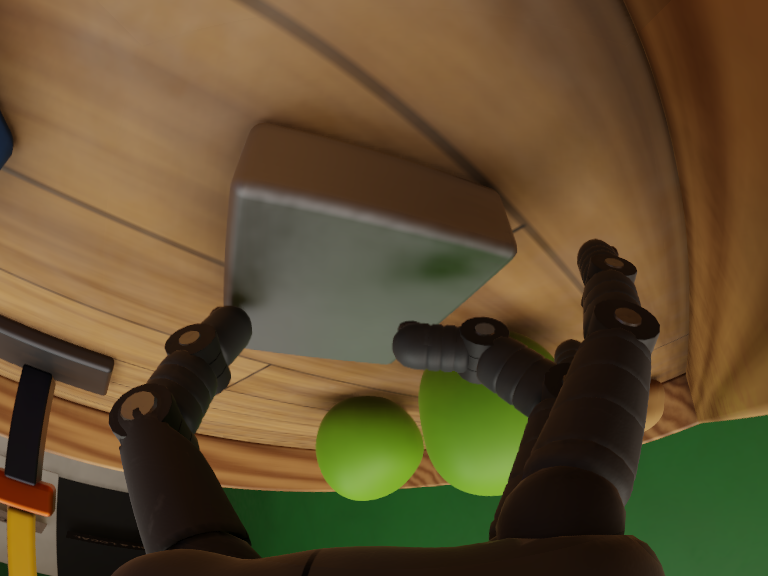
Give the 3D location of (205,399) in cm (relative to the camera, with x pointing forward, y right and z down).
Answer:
(9.7, -5.5, 3.4)

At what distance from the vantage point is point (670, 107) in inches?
3.34

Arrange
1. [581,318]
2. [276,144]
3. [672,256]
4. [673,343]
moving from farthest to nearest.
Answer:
[673,343], [581,318], [672,256], [276,144]

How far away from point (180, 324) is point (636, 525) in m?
1.223

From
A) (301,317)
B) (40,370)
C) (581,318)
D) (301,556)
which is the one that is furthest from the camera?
(40,370)

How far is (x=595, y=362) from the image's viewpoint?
59mm

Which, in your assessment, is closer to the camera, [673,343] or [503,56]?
[503,56]

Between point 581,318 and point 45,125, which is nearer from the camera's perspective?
point 45,125

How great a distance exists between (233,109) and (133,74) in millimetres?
38

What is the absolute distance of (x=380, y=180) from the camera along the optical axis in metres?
0.110

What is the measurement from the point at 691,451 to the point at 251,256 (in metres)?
1.189

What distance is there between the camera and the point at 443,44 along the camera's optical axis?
0.287 feet

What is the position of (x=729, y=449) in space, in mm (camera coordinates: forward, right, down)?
(593, 968, 452)

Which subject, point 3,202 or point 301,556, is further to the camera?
point 3,202

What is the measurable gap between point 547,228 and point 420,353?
3.96 inches

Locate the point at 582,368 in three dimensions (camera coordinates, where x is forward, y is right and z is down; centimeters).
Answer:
(5.9, 3.8, 1.5)

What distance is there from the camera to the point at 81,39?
2.52 inches

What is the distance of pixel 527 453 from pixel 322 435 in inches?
13.47

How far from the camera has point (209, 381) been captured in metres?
0.101

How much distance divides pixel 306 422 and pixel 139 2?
0.570 meters

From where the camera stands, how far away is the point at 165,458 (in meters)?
0.064

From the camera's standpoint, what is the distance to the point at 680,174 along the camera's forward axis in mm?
116

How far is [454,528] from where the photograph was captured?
1.146 m
